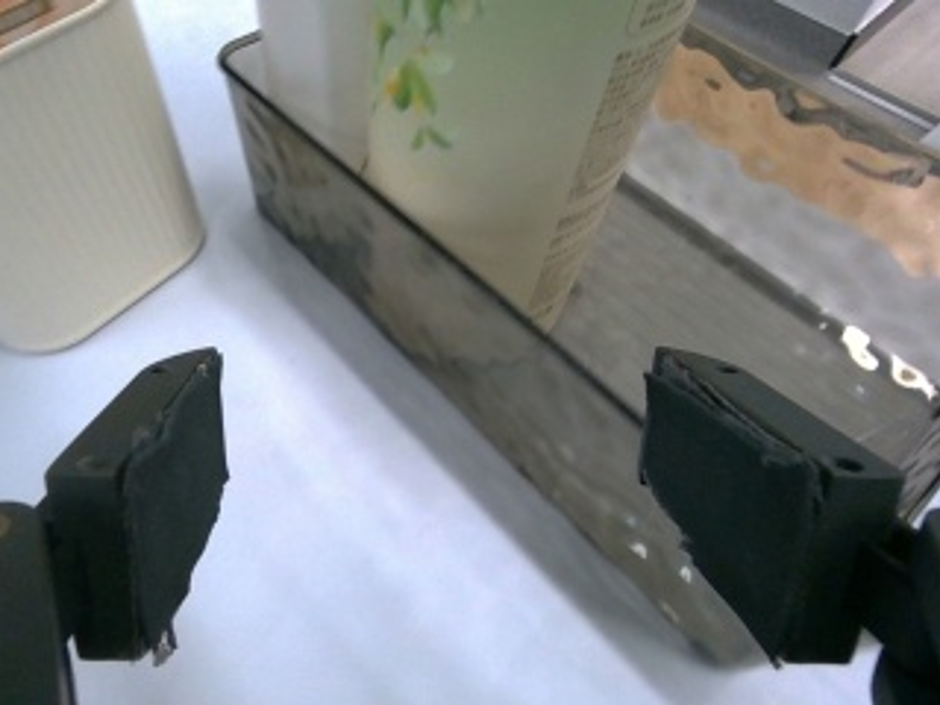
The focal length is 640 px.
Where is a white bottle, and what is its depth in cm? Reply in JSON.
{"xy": [515, 80], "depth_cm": 14.0}
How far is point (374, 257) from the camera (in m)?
0.22
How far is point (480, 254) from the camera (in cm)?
18.8
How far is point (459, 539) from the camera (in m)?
0.21
